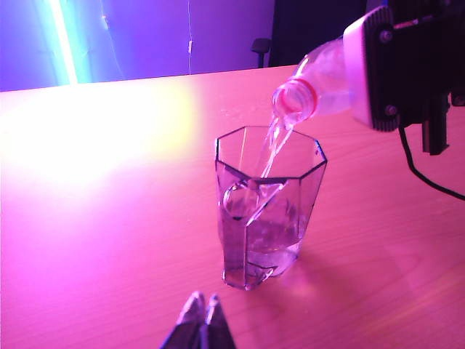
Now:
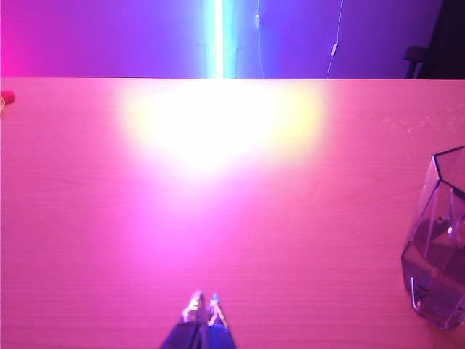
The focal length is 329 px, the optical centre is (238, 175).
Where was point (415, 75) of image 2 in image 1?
[266, 64]
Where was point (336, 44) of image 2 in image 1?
[191, 42]
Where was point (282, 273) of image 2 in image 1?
[110, 279]
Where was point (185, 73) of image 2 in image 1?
[34, 83]
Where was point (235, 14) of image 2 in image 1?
[78, 16]
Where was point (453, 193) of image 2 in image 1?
[225, 169]
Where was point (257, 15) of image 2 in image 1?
[103, 16]
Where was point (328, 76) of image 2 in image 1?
[189, 72]
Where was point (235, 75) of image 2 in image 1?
[91, 80]
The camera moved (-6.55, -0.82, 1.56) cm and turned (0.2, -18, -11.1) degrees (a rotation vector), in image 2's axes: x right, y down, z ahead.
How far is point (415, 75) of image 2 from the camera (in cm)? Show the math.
Same point in image 1: (266, 64)
Lens distortion: small
Corrected for the turn = (266, 64) rotated by (-0.2, 18, 11.1) degrees = (400, 74)
Disparity in x = 400 - 415 = -15 px
Pixels from centre = 400 - 238 = 162 px
Depth = (focal length * move right - pixels from centre * move ahead) / disparity = (329 * (-6.55) - 162 * 1.56) / (-15) = (-2154.95 - 252.72) / (-15) = -2407.67 / (-15) = 160.5 cm
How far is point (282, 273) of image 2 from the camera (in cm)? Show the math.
Same point in image 1: (110, 279)
Lens distortion: small
Corrected for the turn = (110, 279) rotated by (-0.2, 18, 11.1) degrees = (203, 257)
Disparity in x = 203 - 282 = -79 px
Pixels from centre = 203 - 238 = -35 px
Depth = (focal length * move right - pixels from centre * move ahead) / disparity = (329 * (-6.55) - (-35) * 1.56) / (-79) = (-2154.95 - (-54.6)) / (-79) = -2100.35 / (-79) = 26.6 cm
